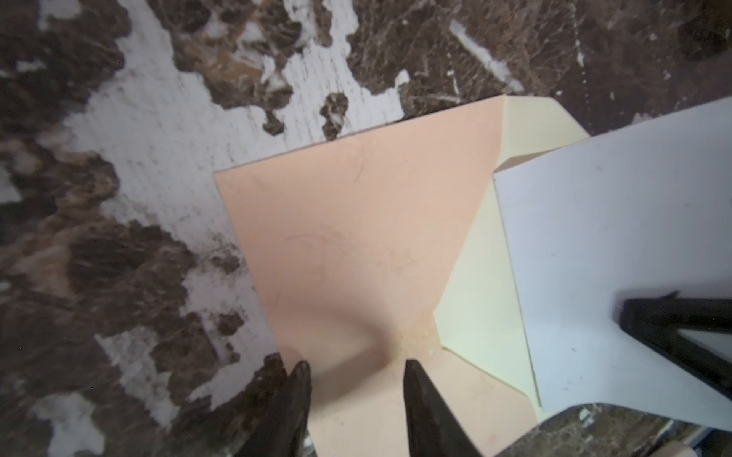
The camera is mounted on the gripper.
Operator: Could you work out the distance between the spot at (x=425, y=432) and the spot at (x=154, y=155) in mm?
Robot: 105 millimetres
Operator: Could you work out the distance between the spot at (x=119, y=80) and the spot at (x=507, y=300) in mm?
Robot: 160 millimetres
Operator: Could you work out the distance between the spot at (x=377, y=152) and the spot at (x=253, y=149) in mm?
Robot: 42 millimetres
Operator: How far from the camera would you say the spot at (x=253, y=149) is in mm?
Robot: 82 millimetres
Operator: Between the spot at (x=377, y=152) and the spot at (x=507, y=300), which is nearer the lens?
Robot: the spot at (x=377, y=152)
Operator: Camera-to-spot at (x=154, y=155) range in mm?
Robot: 75 millimetres
Operator: Where along the depth axis is the spot at (x=425, y=432), counting from the camera in mm?
Robot: 69 millimetres
Operator: Quick one: depth of the spot at (x=119, y=80) in mm?
Robot: 70 millimetres
